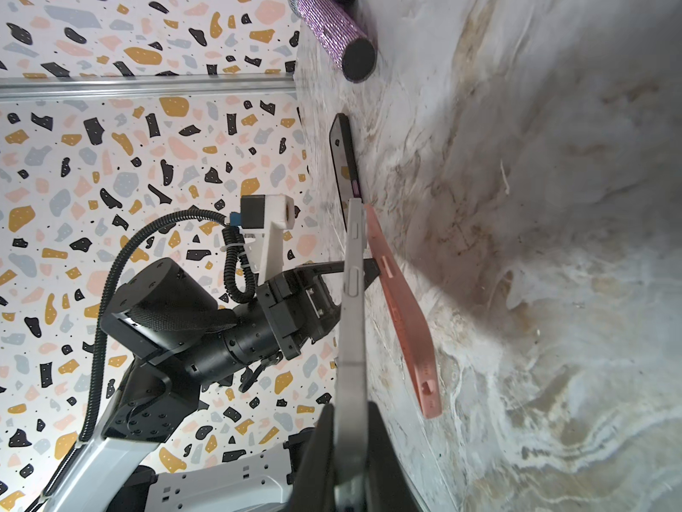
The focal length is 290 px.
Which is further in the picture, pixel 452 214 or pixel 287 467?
pixel 287 467

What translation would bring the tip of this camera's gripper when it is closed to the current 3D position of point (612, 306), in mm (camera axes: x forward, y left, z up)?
(13, -103, 31)

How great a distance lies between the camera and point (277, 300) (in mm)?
242

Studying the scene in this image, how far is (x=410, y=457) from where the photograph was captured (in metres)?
0.351

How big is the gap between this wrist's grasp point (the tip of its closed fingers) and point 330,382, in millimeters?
785

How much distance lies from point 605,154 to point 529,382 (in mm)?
112

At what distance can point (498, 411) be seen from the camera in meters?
0.181

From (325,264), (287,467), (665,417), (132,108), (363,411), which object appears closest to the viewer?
(363,411)

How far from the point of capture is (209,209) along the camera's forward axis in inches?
29.89

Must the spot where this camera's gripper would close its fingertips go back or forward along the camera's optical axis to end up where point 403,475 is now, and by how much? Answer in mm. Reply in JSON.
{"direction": "back", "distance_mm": 30}

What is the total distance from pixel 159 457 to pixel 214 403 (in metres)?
0.168

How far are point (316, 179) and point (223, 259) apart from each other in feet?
1.081

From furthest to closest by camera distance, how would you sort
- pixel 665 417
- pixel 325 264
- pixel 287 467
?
pixel 287 467 → pixel 325 264 → pixel 665 417

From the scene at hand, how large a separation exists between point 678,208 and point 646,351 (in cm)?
4.8

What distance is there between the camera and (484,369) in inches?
7.45

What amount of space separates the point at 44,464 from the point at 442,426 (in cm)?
94.7

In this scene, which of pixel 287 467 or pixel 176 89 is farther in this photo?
pixel 176 89

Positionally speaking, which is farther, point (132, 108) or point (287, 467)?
point (132, 108)

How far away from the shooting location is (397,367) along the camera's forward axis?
347 mm

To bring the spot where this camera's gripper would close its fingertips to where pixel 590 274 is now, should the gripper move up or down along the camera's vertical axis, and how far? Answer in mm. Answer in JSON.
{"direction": "up", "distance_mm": 43}

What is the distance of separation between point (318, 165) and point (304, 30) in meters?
0.239

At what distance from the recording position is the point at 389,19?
237mm

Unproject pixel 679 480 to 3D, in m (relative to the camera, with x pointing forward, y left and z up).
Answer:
(0.096, -0.118, -0.073)

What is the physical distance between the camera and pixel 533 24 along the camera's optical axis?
121 millimetres

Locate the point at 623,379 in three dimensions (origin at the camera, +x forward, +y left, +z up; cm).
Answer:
(10.8, -11.0, -4.5)

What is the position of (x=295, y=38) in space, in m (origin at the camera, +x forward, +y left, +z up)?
(0.646, 0.102, 0.459)

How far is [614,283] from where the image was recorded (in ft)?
0.347
